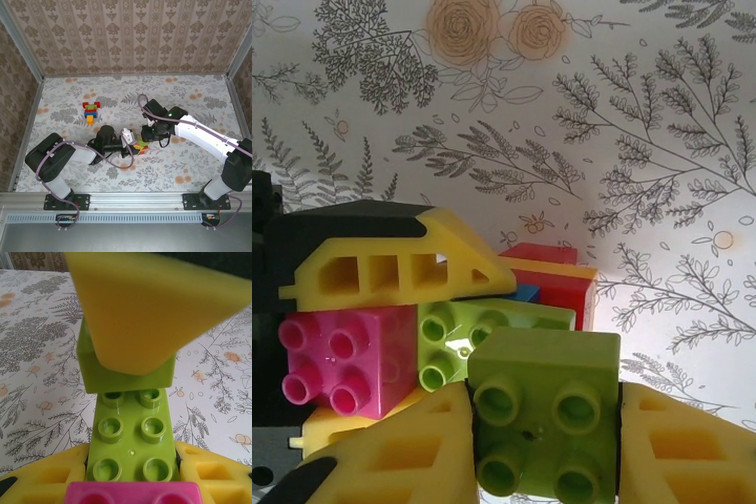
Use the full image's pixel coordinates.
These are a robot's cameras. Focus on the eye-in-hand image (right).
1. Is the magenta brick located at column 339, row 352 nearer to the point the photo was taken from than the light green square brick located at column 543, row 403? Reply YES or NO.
NO.
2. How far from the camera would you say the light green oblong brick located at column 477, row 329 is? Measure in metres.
About 0.121 metres.
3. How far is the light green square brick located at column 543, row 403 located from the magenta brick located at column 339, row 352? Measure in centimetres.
About 6.1 centimetres.
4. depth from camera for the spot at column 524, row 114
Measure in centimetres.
About 21.3 centimetres.
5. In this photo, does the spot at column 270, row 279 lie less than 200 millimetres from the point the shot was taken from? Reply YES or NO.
YES.
